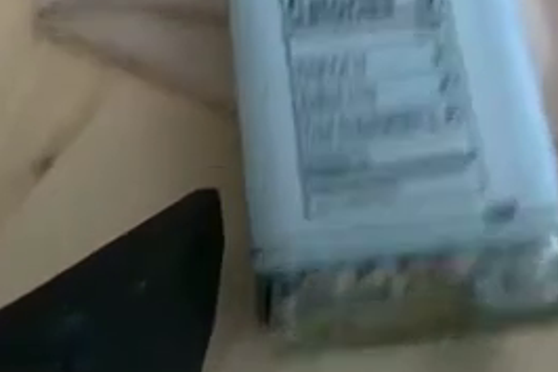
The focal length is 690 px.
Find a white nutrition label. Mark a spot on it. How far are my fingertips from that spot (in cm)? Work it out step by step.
Where the fingertips would meet: at (394, 227), depth ≈ 10.9 cm
White nutrition label: at (387, 131), depth ≈ 8.9 cm
Ahead = object depth - fingertip depth = 8.9 - 10.9 = -2.0 cm
Right of the fingertips ≈ -0.3 cm
Down from the fingertips ≈ -1.6 cm
Distance = √(ahead² + right² + down²) = √((-2.0)² + (-0.3)² + (-1.6)²) = 2.6 cm
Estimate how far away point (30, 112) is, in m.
0.138
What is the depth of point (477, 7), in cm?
9.7
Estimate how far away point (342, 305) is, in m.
0.087
